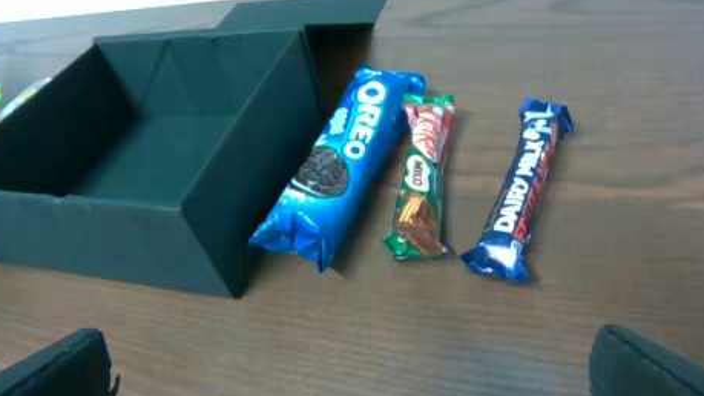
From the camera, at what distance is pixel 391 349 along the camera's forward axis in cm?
25.3

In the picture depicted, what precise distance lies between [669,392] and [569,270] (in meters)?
0.203

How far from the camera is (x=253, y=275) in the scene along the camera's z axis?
0.999ft

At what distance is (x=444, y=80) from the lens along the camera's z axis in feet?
1.364

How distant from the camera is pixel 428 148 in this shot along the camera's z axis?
31.4 cm

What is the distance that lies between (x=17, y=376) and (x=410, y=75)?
316 millimetres

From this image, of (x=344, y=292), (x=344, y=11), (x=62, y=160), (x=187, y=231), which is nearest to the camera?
(x=187, y=231)

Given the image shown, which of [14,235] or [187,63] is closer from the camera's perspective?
[14,235]

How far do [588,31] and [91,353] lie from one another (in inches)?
17.91

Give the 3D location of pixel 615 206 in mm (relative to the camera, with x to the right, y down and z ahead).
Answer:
(153, 5, 290)

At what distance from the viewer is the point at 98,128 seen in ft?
1.374

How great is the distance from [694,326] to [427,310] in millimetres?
123

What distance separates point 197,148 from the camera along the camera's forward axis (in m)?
0.408

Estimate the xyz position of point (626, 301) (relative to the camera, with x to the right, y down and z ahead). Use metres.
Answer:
(0.135, 0.051, 0.248)

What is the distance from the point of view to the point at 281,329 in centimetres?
27.4

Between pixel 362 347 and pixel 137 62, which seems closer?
pixel 362 347

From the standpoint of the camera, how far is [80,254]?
0.307 metres

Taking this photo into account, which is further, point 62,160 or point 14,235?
point 62,160

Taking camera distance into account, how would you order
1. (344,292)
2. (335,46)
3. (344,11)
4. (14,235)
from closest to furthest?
(344,292), (14,235), (335,46), (344,11)

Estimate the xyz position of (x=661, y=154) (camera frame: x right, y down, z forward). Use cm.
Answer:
(19.4, -2.7, 31.2)

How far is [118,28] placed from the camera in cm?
65.5

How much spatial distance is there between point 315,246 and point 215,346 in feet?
0.254

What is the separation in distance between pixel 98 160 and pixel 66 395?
15.15 inches
